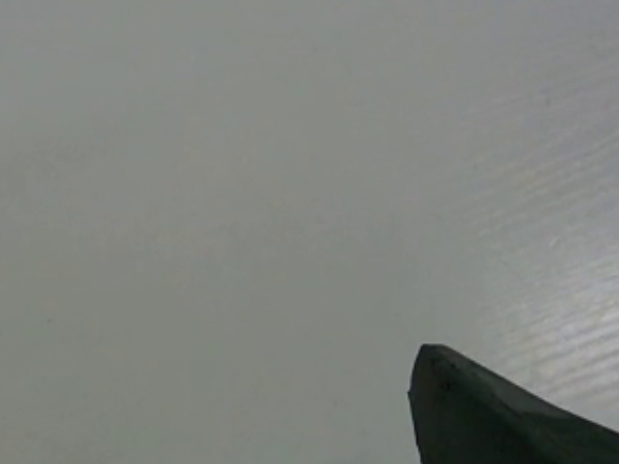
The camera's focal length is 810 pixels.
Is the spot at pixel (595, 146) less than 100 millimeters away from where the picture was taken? no
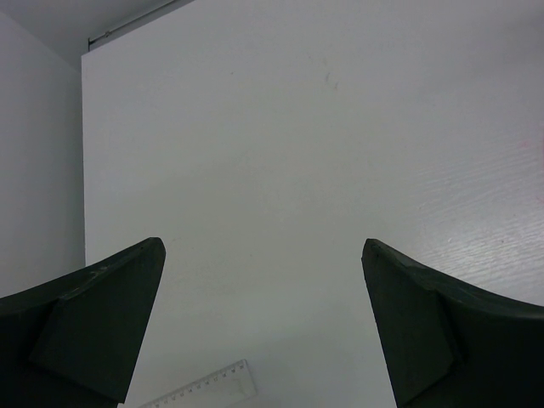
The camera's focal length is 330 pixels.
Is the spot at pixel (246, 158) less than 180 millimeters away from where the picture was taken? no
